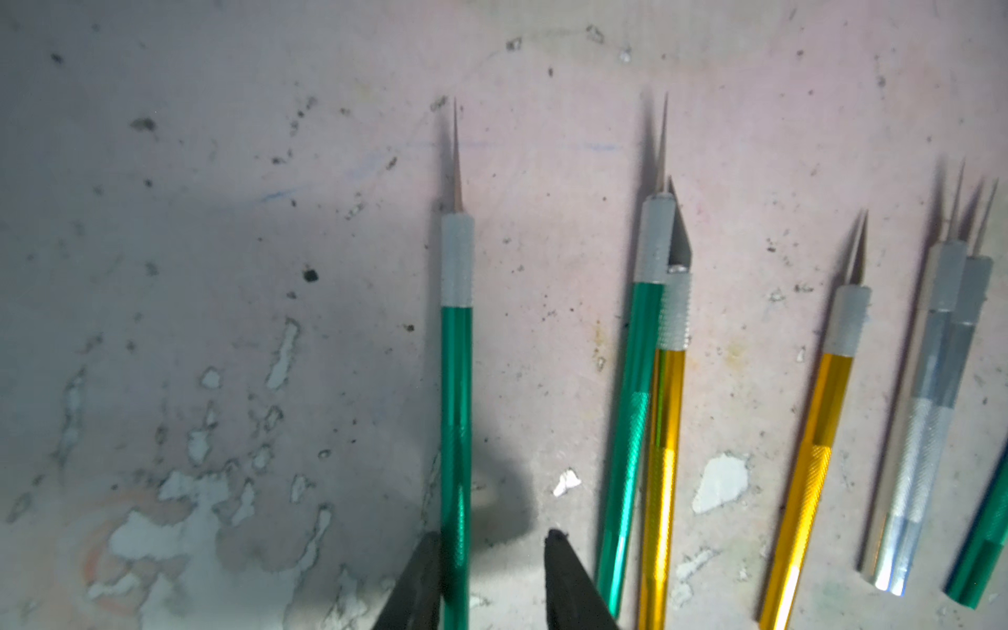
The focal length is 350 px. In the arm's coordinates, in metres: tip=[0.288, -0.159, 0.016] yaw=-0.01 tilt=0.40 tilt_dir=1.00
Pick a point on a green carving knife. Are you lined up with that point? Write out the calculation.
Green carving knife: pixel (455, 408)
Going straight down, the gripper lands at: (491, 530)
Error right in the image: about -0.010 m
Error up in the image: about 0.035 m
Image right, in the arm's axes = (cos(yaw), sin(yaw)) = (cos(-0.01), sin(-0.01)) = (1.000, -0.010)
Image up, in the arm's axes = (-sin(yaw), cos(yaw)) = (0.010, 1.000)
Move = error right * image right + error up * image up = -0.010 * (1.000, -0.010) + 0.035 * (0.010, 1.000) = (-0.010, 0.035) m
Target = tip + move = (0.288, -0.159) + (-0.010, 0.035) = (0.278, -0.124) m
Length of the move = sqrt((-0.010)^2 + 0.035^2) = 0.036 m
Lined up (within 0.02 m)? 0.036 >= 0.02, so no
